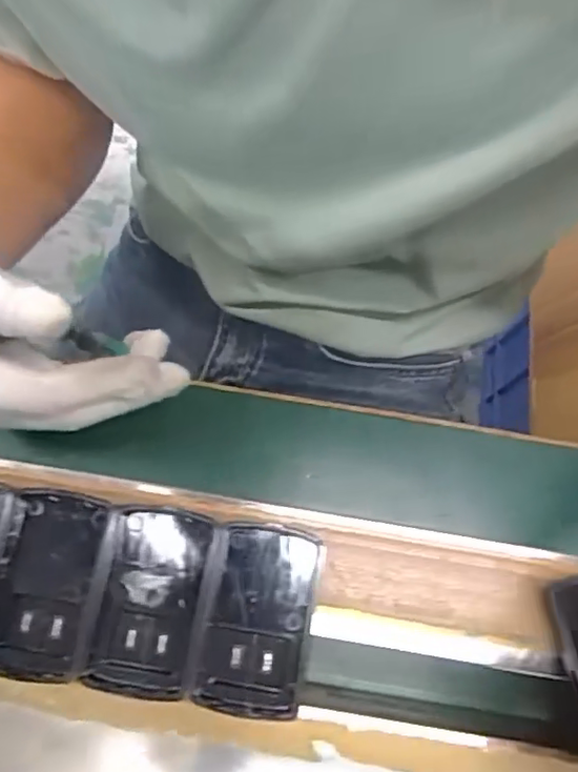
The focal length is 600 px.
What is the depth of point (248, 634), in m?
0.233
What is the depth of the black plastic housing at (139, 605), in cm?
24.2
